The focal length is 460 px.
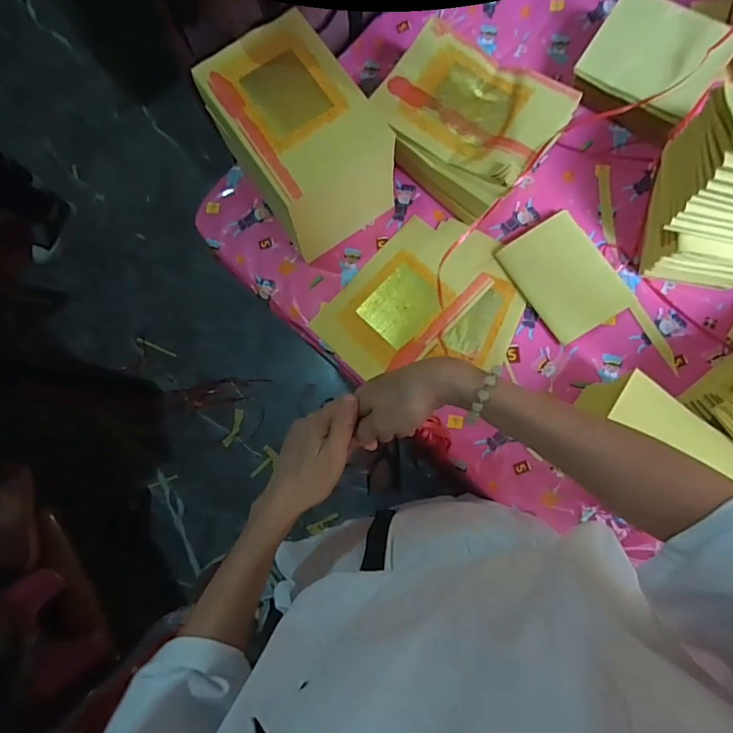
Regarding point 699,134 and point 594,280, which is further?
point 594,280

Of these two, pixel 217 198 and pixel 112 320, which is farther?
pixel 112 320

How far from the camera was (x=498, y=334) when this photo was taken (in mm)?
650

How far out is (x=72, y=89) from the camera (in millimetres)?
1545

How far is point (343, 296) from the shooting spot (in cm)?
67.7

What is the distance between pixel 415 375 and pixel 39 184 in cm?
167.6

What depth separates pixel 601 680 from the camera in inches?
7.78

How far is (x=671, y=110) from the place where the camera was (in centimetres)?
61.1

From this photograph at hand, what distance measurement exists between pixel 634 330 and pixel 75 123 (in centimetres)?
178.3

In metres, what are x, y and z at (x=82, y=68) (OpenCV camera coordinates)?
(-0.925, -0.969, 1.531)

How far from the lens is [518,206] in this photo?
67.7 cm

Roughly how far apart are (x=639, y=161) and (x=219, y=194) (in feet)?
2.055

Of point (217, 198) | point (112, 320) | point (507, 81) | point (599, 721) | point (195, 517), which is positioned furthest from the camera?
point (112, 320)

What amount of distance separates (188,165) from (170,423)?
0.872m

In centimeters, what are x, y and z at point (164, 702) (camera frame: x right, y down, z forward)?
(-13.5, 22.6, 30.4)

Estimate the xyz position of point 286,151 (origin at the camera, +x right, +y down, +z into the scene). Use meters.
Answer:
(-0.096, -0.258, 0.561)

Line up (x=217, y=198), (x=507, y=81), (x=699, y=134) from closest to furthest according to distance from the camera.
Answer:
(x=699, y=134)
(x=507, y=81)
(x=217, y=198)

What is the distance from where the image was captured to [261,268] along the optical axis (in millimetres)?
701

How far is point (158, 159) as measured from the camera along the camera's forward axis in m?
1.556

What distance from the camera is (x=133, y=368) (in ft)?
4.728

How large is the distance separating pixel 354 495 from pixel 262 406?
41.2 cm

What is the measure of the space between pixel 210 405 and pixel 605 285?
1.158 m

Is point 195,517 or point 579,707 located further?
point 195,517
